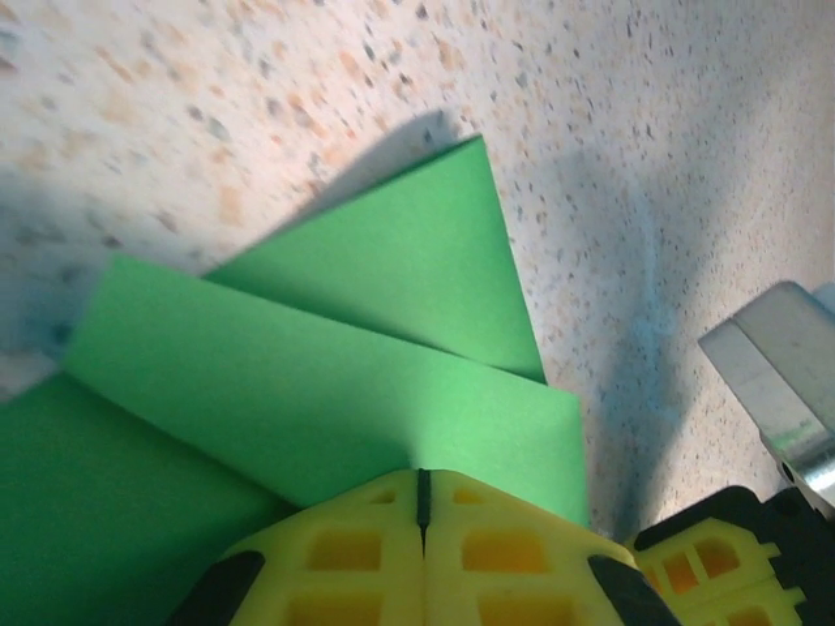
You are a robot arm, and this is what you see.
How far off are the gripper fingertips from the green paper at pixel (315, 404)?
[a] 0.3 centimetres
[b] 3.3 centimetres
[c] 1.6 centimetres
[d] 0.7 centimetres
b
